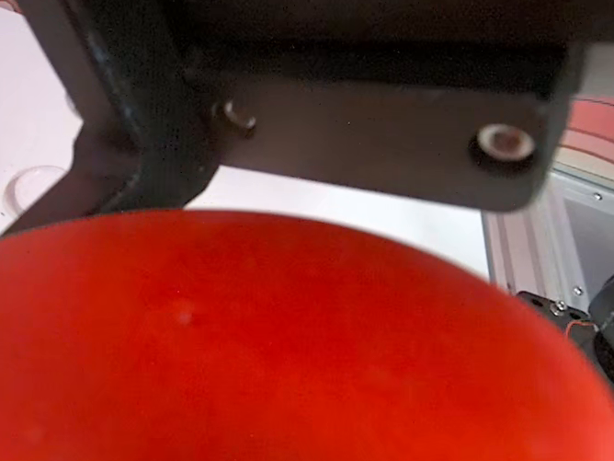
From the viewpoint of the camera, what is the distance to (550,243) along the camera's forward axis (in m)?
0.67

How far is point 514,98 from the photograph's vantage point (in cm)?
8.7

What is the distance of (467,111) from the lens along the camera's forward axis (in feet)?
0.30

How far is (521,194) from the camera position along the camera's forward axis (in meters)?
0.10

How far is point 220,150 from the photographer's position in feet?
0.36
